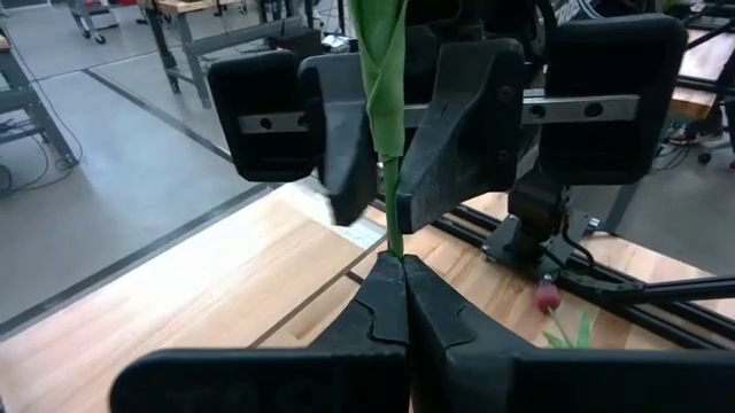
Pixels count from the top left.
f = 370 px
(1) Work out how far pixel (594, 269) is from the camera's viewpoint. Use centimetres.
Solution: 59.5 cm.
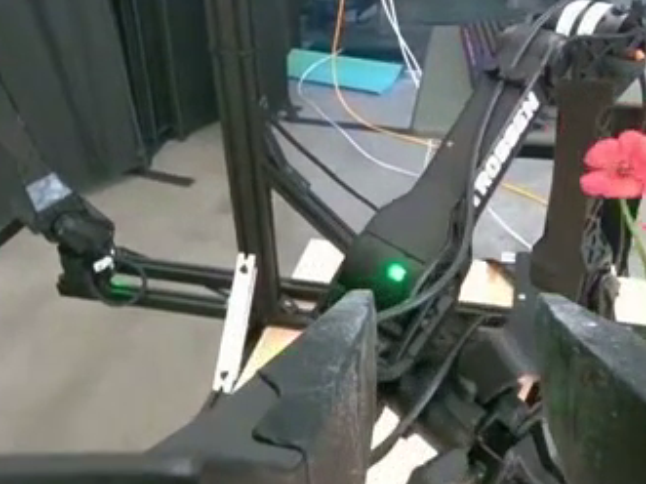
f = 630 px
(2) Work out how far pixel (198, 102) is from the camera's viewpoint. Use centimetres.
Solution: 305.4 cm.
